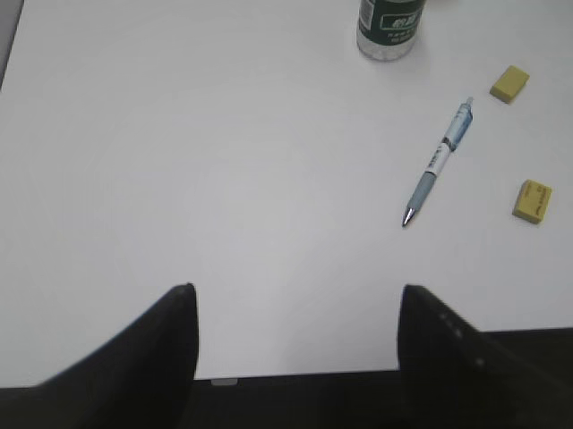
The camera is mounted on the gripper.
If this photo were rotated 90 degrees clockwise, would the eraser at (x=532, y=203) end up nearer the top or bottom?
bottom
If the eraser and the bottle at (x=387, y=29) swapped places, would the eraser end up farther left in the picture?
yes
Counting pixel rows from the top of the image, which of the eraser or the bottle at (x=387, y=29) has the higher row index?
the eraser
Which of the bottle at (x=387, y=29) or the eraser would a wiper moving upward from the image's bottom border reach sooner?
the eraser
